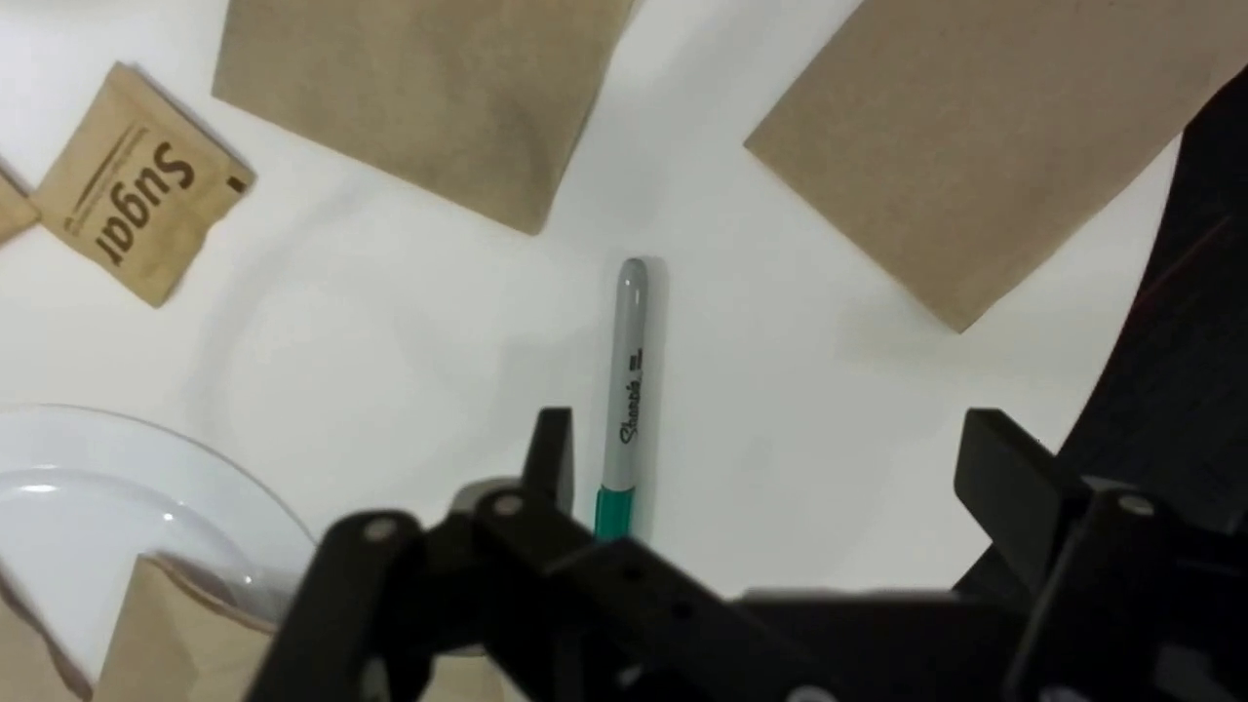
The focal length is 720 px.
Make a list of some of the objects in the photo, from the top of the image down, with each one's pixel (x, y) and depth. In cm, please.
1. brown paper napkin: [484, 106]; 22.0 cm
2. brown paper napkin: [958, 144]; 22.8 cm
3. brown sugar packet: [137, 189]; 22.4 cm
4. brown sugar packet: [18, 214]; 22.8 cm
5. white plate: [84, 493]; 26.4 cm
6. brown paper napkin: [174, 640]; 27.9 cm

